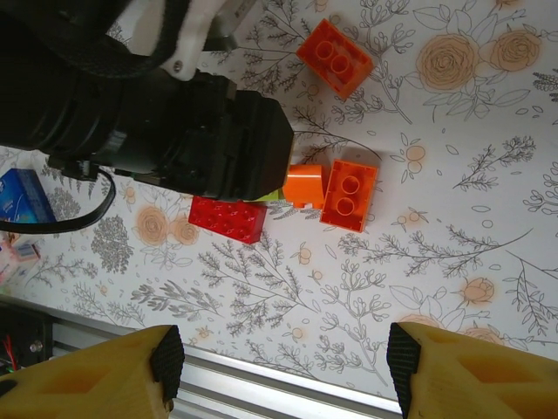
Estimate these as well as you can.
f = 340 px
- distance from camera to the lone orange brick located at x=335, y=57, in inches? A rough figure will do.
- 10in.
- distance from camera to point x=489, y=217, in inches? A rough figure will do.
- 9in.
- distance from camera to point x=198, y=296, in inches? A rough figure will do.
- 13in.
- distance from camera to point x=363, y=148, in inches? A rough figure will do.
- 10in.
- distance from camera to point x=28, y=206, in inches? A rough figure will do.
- 15in.
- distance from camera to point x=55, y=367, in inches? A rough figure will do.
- 3in.
